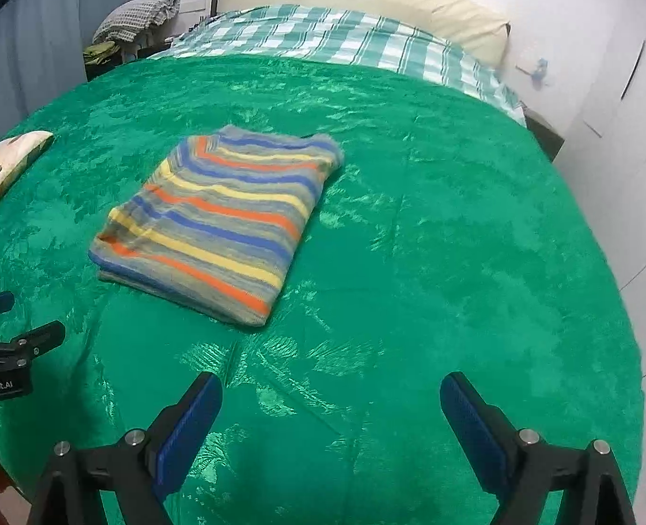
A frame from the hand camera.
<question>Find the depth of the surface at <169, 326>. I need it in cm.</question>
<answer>21 cm.</answer>
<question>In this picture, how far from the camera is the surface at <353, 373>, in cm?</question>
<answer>20 cm.</answer>
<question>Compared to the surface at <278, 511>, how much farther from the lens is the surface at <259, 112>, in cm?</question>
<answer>34 cm.</answer>
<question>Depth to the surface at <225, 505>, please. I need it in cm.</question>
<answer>13 cm.</answer>
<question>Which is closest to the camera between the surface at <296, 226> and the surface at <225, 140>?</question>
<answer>The surface at <296, 226>.</answer>
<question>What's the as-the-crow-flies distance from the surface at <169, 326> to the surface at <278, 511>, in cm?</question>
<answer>16 cm.</answer>
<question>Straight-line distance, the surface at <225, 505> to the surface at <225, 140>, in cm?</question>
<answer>40 cm.</answer>
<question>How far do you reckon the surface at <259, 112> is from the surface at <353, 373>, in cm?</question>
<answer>46 cm.</answer>
